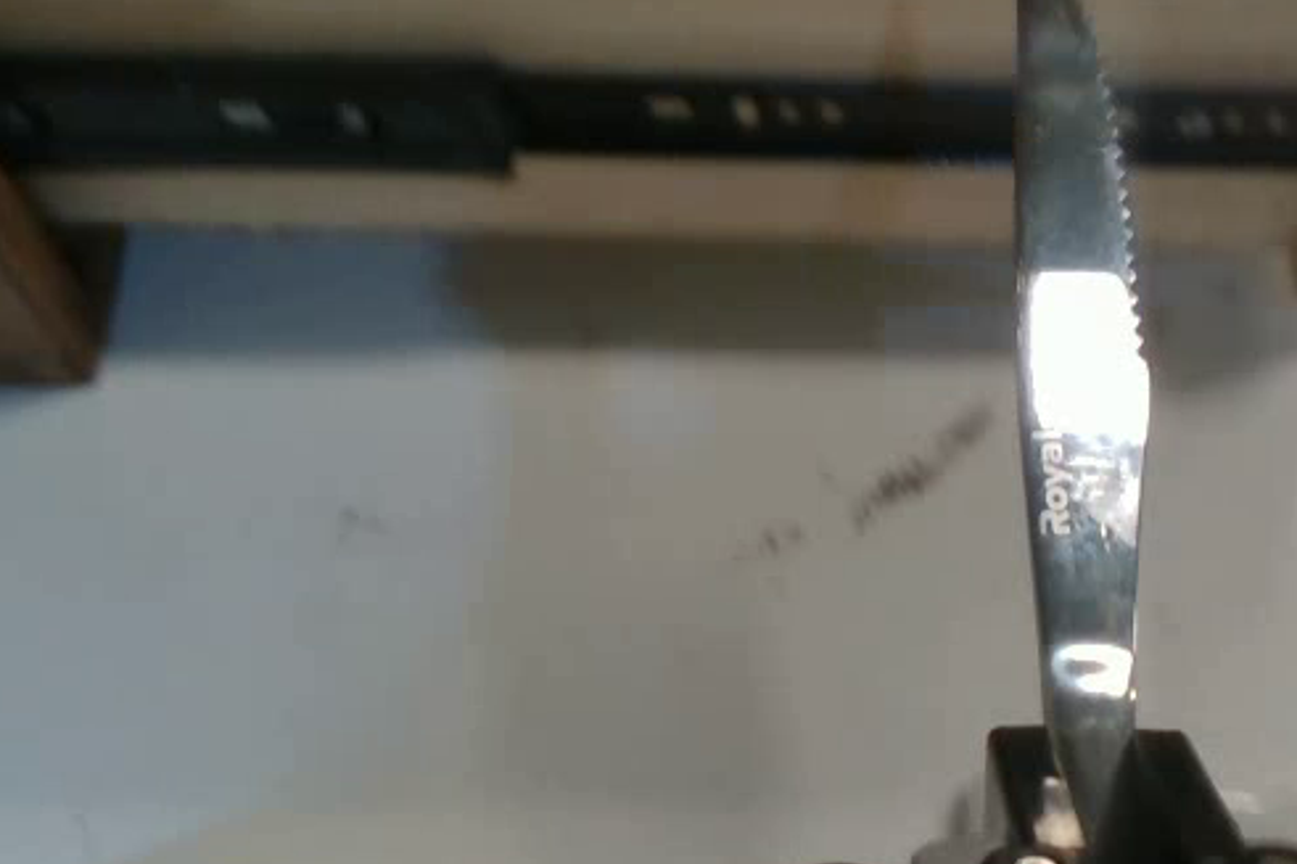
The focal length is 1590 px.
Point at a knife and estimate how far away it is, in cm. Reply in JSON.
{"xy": [1079, 323], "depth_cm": 18.4}
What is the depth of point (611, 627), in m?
0.365
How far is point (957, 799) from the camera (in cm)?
35.1
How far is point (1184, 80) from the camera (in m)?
0.334
